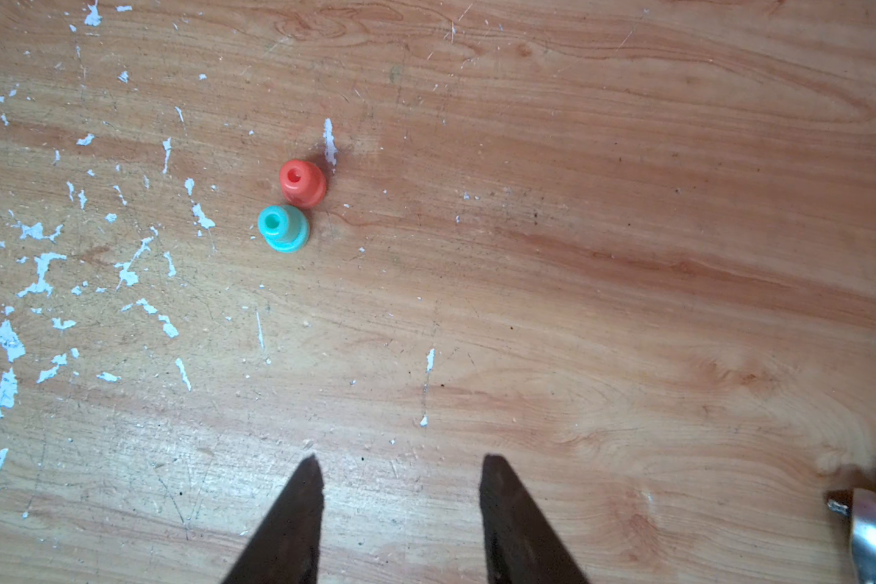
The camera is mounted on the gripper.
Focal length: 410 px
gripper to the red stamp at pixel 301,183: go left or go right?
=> left
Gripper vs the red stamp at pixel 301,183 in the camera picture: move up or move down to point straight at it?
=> up
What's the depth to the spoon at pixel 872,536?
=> 219 millimetres
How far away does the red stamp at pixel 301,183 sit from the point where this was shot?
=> 221 millimetres
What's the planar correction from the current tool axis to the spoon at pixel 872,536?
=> 249 millimetres right, 139 millimetres down
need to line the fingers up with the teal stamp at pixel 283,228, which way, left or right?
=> left
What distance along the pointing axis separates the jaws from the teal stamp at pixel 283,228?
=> 138 millimetres
